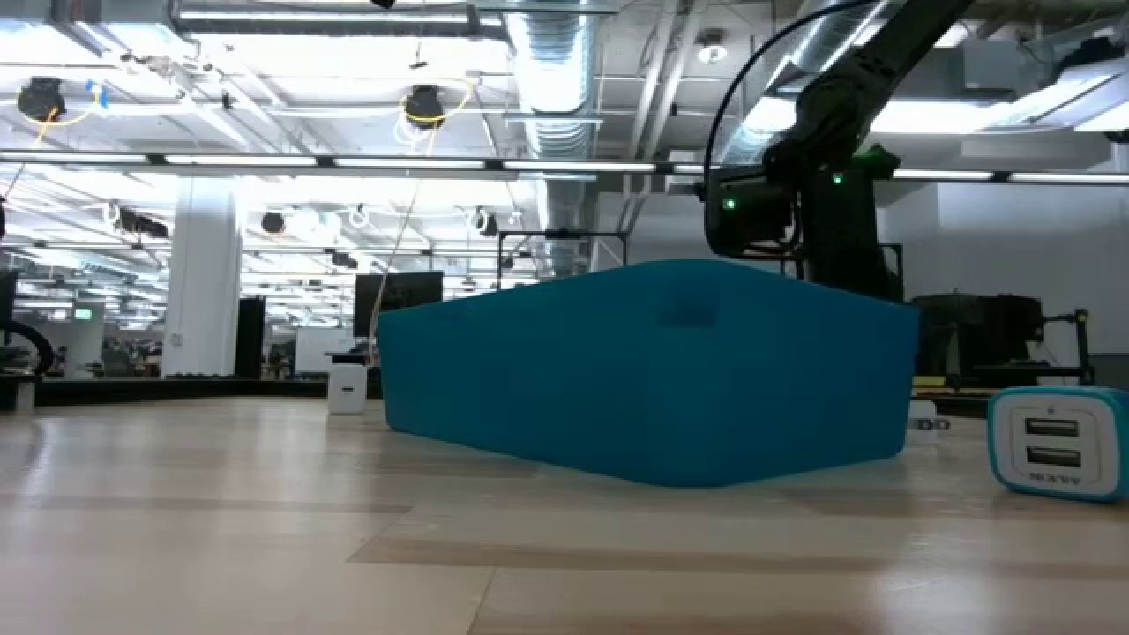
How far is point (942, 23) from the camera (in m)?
0.445
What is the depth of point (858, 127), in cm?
44.4
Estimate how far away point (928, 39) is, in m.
0.449
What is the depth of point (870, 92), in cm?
44.0
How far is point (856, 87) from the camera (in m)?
0.444
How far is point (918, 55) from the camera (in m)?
0.462
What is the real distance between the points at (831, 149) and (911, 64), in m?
0.092
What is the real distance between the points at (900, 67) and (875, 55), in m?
0.021
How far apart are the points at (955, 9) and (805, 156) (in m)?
0.145
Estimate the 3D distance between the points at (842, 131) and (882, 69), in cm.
5.6
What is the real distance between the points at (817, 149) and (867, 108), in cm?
4.6
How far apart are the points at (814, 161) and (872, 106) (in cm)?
6.9
